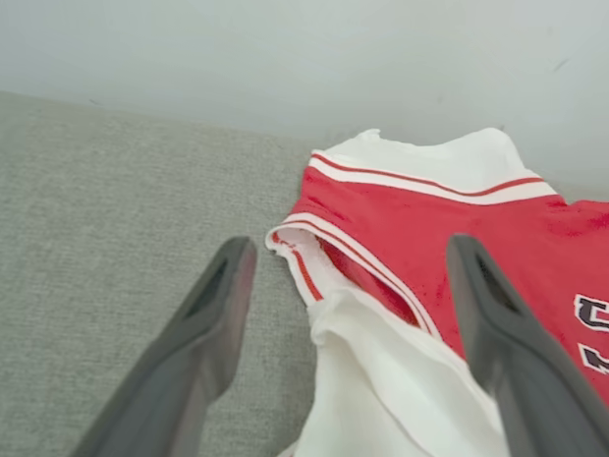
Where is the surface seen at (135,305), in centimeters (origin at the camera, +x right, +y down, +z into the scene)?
(-6.5, 3.0, 19.1)

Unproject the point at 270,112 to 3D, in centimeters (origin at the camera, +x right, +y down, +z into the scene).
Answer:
(-3.9, -13.7, 56.9)

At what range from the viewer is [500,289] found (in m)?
0.086

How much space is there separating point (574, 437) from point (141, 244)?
189mm

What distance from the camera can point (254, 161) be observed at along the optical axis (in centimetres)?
28.8

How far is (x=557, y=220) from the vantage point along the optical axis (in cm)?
27.4

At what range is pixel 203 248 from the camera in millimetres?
219

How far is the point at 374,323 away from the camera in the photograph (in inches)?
6.02

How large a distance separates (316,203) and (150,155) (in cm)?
10.0

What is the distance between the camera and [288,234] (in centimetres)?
23.0

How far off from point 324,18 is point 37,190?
357 mm

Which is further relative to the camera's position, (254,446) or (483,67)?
(483,67)

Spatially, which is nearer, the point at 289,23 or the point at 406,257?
the point at 406,257

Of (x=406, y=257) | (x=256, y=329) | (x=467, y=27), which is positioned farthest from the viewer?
(x=467, y=27)

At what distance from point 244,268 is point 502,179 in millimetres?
237

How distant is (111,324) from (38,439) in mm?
44

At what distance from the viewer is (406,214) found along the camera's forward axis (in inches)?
9.90

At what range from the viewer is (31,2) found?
487 mm

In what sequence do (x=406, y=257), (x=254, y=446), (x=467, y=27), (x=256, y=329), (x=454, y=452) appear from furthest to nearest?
(x=467, y=27)
(x=406, y=257)
(x=256, y=329)
(x=254, y=446)
(x=454, y=452)

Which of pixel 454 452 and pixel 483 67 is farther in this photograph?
pixel 483 67

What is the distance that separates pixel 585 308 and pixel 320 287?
0.132m

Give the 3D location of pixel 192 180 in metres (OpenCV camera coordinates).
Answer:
(-0.059, -0.025, 0.259)

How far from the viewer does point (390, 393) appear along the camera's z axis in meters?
0.144
